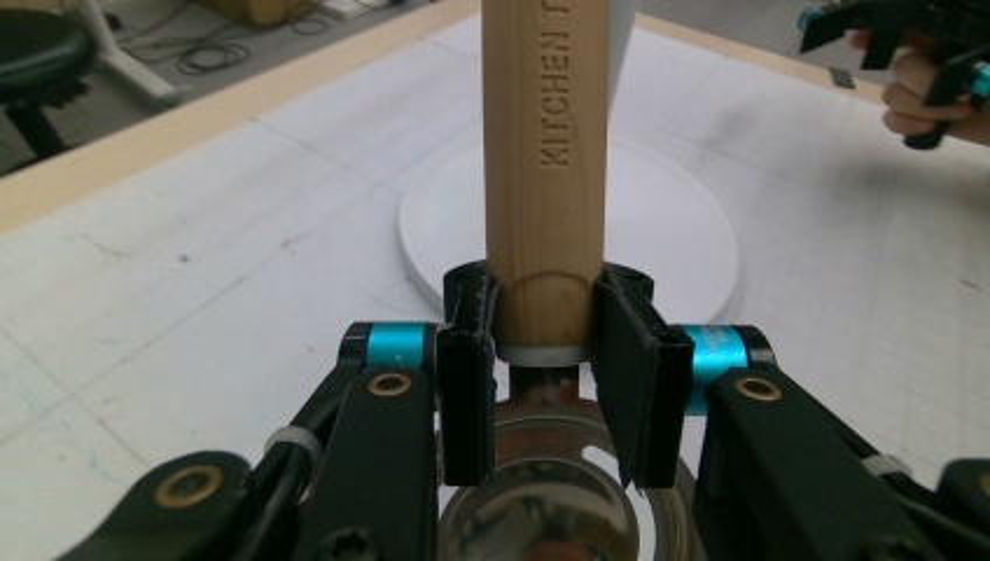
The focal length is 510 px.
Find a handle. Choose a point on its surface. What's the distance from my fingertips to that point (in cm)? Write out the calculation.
Where the fingertips would meet: pixel (538, 314), depth ≈ 11.4 cm
Handle: pixel (545, 150), depth ≈ 9.1 cm
Forward = object depth − fingertip depth = 9.1 − 11.4 = -2.3 cm
Right of the fingertips ≈ -0.1 cm
Down from the fingertips ≈ -3.1 cm
Total distance = √(forward² + right² + down²) = √((-2.3)² + (-0.1)² + (-3.1)²) = 3.9 cm
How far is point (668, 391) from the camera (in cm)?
7.5
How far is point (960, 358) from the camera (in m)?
0.277
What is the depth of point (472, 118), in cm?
41.1
